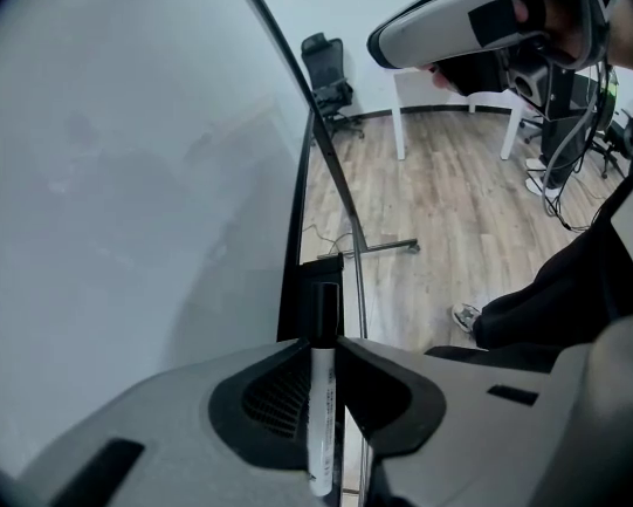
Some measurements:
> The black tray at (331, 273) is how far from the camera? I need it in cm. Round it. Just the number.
15
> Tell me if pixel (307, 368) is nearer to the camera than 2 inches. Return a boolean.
False
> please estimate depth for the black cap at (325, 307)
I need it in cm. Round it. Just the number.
10
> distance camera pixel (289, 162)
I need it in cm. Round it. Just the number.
20
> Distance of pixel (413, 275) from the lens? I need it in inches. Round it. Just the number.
36
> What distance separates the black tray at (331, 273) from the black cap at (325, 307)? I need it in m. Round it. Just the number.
0.05
